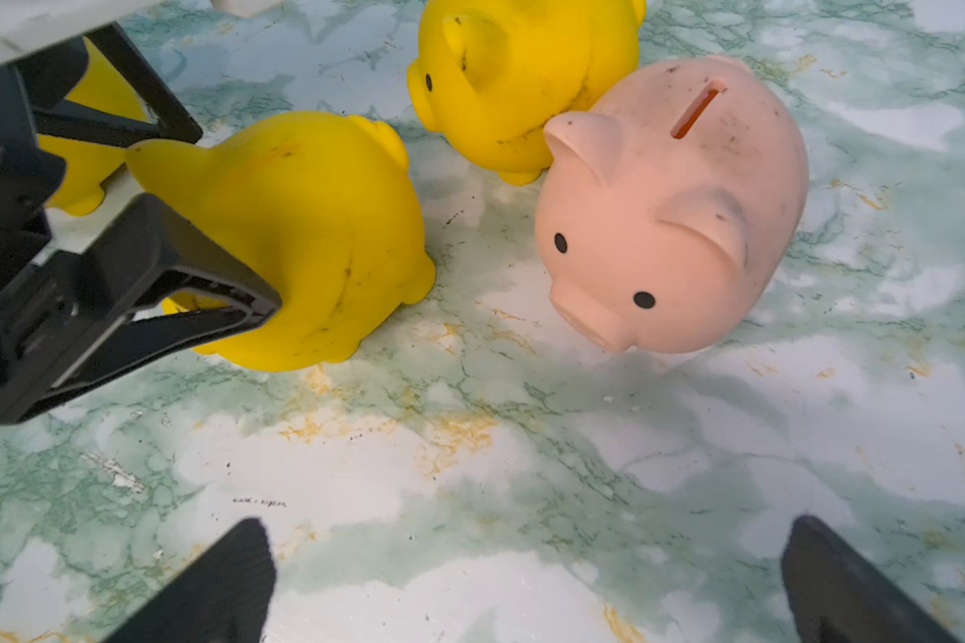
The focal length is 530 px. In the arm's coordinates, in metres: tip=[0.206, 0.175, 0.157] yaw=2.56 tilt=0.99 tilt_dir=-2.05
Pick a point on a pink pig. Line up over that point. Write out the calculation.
Pink pig: pixel (670, 210)
Spot straight below the gripper: (566, 559)
Offset right in the image ≈ 0.043 m
Offset up in the image ≈ 0.093 m
Image right, in the arm's axes = (cos(yaw), sin(yaw)) = (cos(2.56), sin(2.56)) = (-0.836, 0.549)
Image up, in the arm's axes = (-sin(yaw), cos(yaw)) = (-0.549, -0.836)
Move = offset right × image right + offset up × image up = 0.043 × (-0.836, 0.549) + 0.093 × (-0.549, -0.836) = (-0.087, -0.054) m
Goal = tip + move = (0.206, 0.175) + (-0.087, -0.054) = (0.119, 0.121) m
Length of the move = √((-0.087)² + (-0.054)²) = 0.102 m
Lined up to begin with (within 0.02 m)? 0.102 ≥ 0.02, so no
